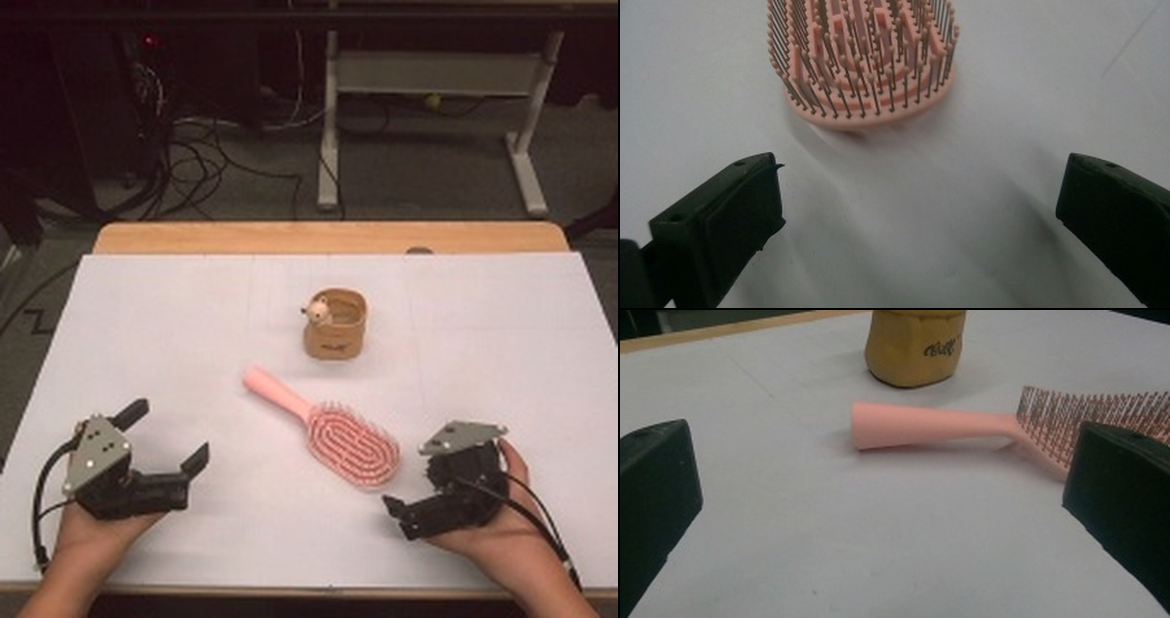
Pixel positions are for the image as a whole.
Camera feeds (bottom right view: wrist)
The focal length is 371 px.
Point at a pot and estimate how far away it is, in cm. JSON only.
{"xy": [919, 333], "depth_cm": 28.3}
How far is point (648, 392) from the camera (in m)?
0.289
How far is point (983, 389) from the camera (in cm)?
31.7
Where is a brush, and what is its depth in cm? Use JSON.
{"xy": [945, 425], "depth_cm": 23.1}
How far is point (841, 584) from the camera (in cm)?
15.9
